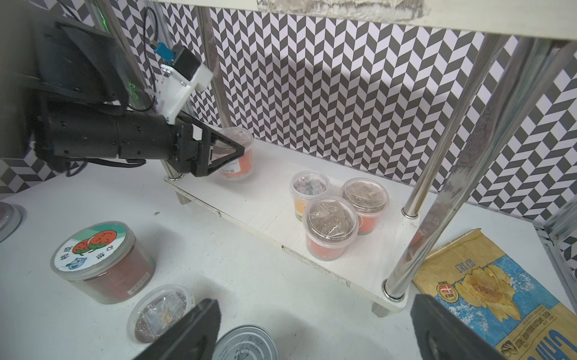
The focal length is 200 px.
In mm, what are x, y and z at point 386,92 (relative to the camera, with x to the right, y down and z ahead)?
(192, -211, 471)

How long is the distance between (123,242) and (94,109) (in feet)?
0.57

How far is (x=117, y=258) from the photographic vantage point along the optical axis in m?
0.27

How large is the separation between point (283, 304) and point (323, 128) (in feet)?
1.44

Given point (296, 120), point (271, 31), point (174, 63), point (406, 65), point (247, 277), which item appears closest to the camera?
point (174, 63)

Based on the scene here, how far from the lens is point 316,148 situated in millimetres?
628

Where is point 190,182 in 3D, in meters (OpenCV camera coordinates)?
(-0.235, -0.011, 0.411)

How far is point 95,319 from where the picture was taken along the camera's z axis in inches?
11.23

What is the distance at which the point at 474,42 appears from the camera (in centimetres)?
36.9

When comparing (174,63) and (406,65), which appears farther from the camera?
(406,65)

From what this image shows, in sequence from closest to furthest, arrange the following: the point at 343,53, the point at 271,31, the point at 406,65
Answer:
the point at 406,65
the point at 343,53
the point at 271,31

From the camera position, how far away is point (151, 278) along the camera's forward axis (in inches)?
12.98

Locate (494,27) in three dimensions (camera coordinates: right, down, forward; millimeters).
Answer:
(92, -74, 98)

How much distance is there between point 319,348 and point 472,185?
267mm

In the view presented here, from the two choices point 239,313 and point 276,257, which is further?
point 276,257

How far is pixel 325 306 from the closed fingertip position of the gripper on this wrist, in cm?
25.6

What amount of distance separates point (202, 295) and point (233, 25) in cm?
61.6

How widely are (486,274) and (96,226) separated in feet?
2.10

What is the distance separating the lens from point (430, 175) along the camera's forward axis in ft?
1.06

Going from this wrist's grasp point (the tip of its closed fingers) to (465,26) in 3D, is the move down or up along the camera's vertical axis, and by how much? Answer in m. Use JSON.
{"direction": "up", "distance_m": 0.129}

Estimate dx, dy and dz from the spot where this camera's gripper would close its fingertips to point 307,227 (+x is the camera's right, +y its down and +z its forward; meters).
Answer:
(0.003, -0.001, 0.178)

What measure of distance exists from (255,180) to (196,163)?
0.16 m

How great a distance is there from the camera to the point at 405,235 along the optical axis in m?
0.35

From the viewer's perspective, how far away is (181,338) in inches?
2.82

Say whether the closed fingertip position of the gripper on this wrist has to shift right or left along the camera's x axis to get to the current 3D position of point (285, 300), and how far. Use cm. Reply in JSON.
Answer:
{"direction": "left", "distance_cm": 3.2}

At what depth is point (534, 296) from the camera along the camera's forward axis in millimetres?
335

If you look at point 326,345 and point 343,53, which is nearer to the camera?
point 326,345
